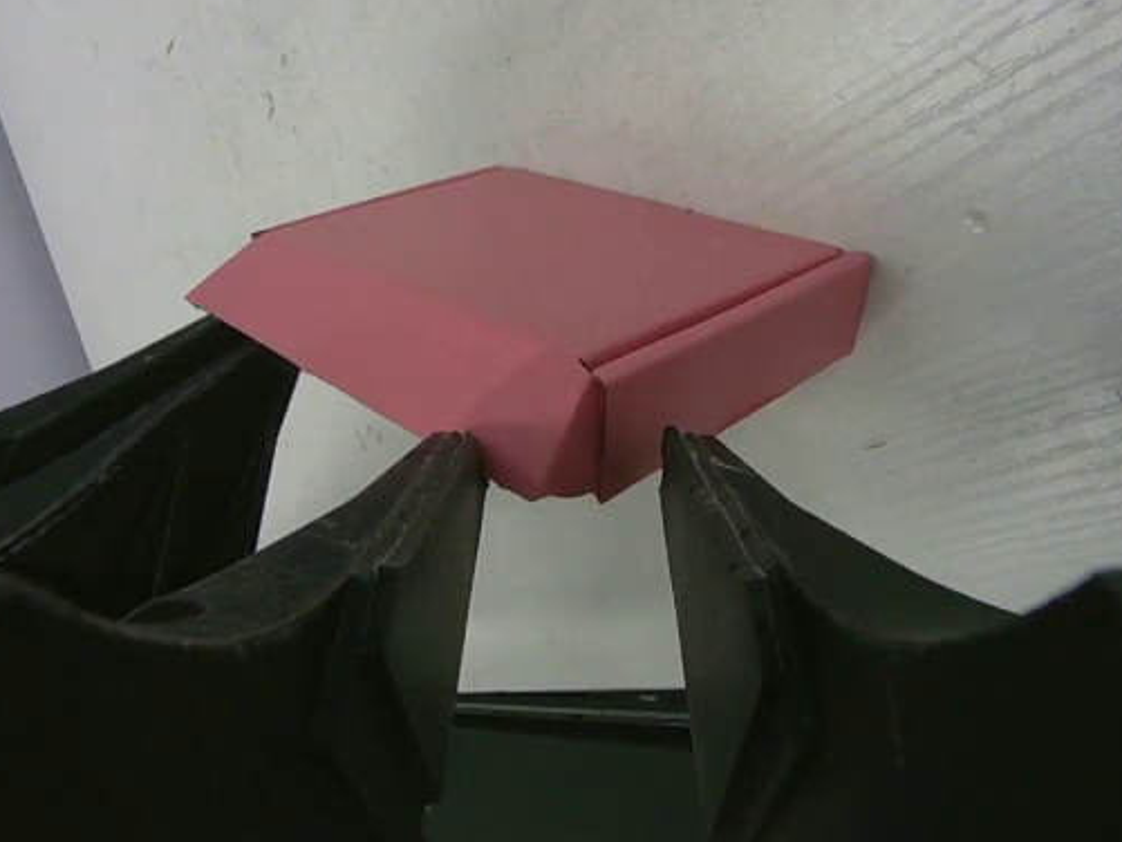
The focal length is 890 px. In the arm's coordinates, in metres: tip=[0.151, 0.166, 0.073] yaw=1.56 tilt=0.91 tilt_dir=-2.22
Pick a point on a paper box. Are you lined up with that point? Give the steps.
Paper box: pixel (549, 316)
Going straight down, the gripper lands at: (560, 412)
Error right in the picture ≈ -0.009 m
Error up in the picture ≈ 0.013 m
Picture right, in the arm's axes = (cos(yaw), sin(yaw)) = (cos(1.56), sin(1.56)) = (0.011, 1.000)
Picture up, in the arm's axes = (-sin(yaw), cos(yaw)) = (-1.000, 0.011)
Move = error right · picture right + error up · picture up = -0.009 · (0.011, 1.000) + 0.013 · (-1.000, 0.011) = (-0.013, -0.009) m
Goal = tip + move = (0.151, 0.166) + (-0.013, -0.009) = (0.138, 0.157) m
Distance to move = √((-0.013)² + (-0.009)²) = 0.016 m
Lined up (within 0.02 m)? 0.016 < 0.02, so yes
